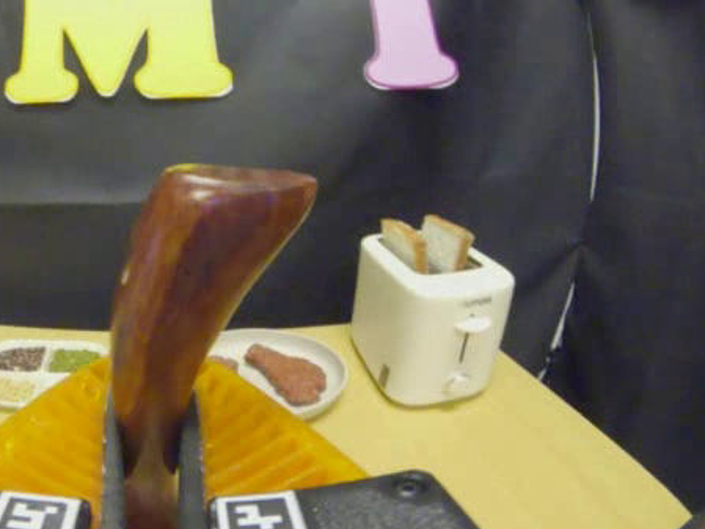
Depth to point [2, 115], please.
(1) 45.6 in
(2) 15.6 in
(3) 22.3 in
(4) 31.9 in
3
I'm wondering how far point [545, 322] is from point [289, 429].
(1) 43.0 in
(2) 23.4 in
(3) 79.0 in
1
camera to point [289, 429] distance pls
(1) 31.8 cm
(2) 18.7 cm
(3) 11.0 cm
3
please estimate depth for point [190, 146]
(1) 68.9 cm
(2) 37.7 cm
1
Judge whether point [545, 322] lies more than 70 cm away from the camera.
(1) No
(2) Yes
2
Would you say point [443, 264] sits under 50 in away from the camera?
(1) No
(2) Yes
2
